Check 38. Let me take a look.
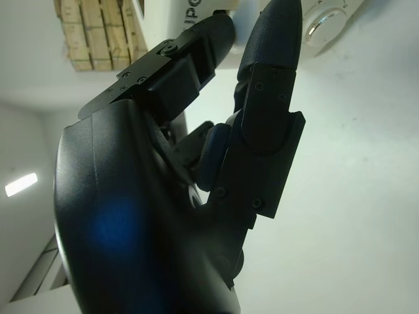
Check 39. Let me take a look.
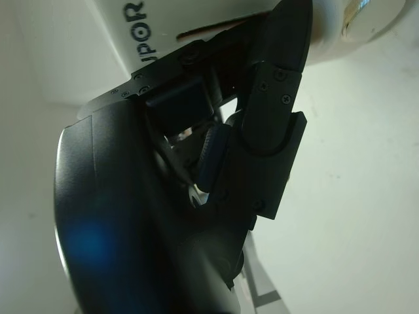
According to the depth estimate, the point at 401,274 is 0.1 m from the camera.
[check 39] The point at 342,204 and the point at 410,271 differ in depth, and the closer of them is the point at 410,271.
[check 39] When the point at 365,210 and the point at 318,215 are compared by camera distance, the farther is the point at 318,215.
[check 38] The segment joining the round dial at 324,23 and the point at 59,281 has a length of 3.4 m.
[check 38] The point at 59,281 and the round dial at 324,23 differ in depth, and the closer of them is the round dial at 324,23.
